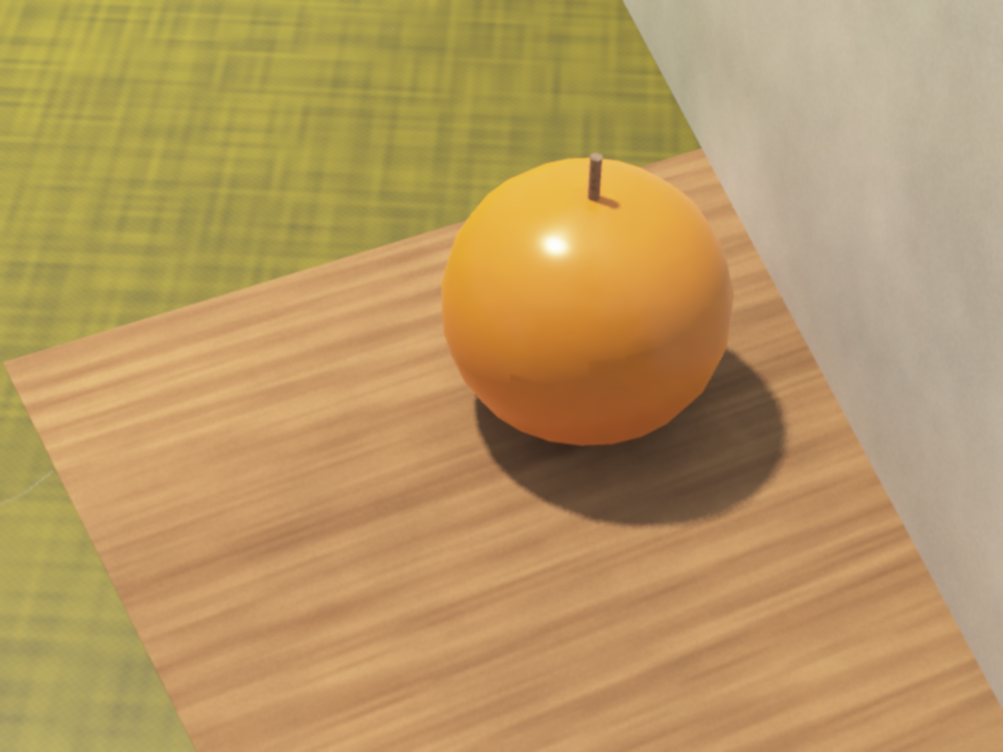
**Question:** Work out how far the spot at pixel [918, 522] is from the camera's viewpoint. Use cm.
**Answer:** 44.0

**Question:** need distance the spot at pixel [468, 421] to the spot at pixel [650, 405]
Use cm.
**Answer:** 4.8

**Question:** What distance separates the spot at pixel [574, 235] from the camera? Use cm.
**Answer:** 42.8

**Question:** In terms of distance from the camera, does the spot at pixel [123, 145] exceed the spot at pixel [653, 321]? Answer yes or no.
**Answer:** yes

